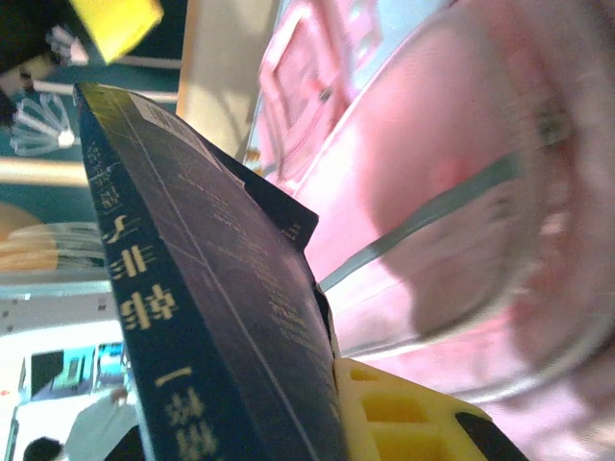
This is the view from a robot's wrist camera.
The camera is separated from pixel x=397, y=66 by 20 cm.
Taking depth into account, pixel x=585, y=151 and pixel x=50, y=147 are 70 cm apart.
Pixel x=261, y=354 appears at a camera distance of 6 cm.
Pixel x=261, y=354 and pixel x=551, y=240 are 12 cm apart.
The camera sees pixel x=347, y=279 at a depth of 24 cm.
The vector from pixel x=566, y=443 to pixel x=397, y=66 has a length of 18 cm.
